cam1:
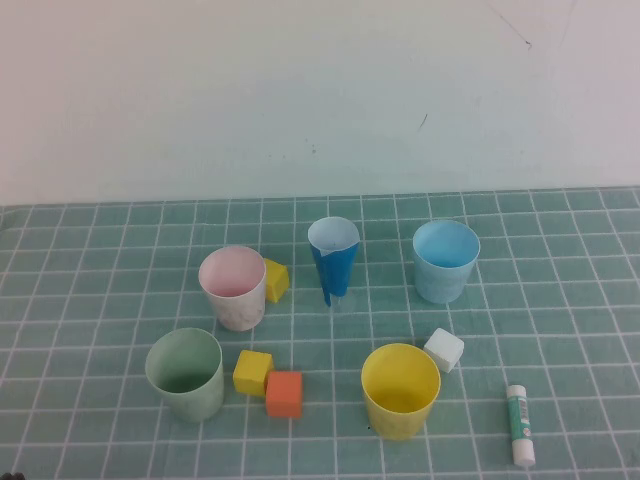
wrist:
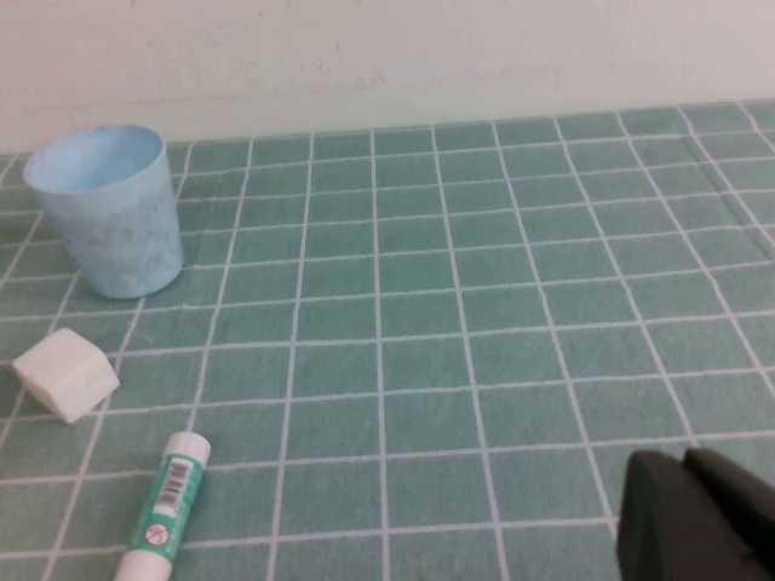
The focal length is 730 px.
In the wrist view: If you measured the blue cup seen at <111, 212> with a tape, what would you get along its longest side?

Around 10.3 centimeters.

